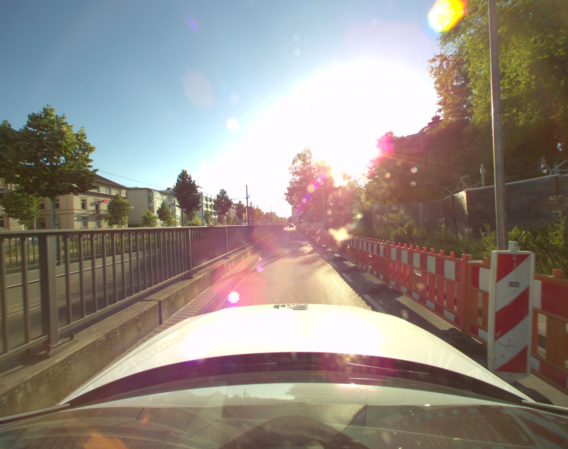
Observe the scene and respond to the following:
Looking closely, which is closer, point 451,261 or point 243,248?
point 451,261

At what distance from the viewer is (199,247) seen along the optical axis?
4.85 metres

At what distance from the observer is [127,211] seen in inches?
1125

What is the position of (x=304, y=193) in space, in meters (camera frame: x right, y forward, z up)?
(3.92, 49.37, 6.91)

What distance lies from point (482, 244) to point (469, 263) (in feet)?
2.95

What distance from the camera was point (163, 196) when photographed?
69615 mm

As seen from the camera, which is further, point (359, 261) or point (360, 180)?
point (360, 180)

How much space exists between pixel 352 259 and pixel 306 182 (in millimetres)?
43356

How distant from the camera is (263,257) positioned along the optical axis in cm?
1013

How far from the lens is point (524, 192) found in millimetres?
5788

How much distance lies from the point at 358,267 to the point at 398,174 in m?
33.2

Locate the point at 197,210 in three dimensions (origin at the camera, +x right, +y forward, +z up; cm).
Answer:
(-800, 1870, 109)

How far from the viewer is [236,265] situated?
7.14m

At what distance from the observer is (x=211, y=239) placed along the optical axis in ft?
18.1

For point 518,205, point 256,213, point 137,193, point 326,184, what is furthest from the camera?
point 137,193

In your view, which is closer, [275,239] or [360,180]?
[275,239]

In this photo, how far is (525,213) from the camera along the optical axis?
5.78 meters

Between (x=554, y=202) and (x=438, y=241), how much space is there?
317cm

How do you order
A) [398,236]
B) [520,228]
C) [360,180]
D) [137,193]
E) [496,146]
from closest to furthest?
[496,146], [520,228], [398,236], [360,180], [137,193]

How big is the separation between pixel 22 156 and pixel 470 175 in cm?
5679

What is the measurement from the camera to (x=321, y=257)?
9.97m

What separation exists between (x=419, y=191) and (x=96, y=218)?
235 feet

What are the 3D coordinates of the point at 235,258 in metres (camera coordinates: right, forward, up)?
(-1.75, 7.04, -1.15)
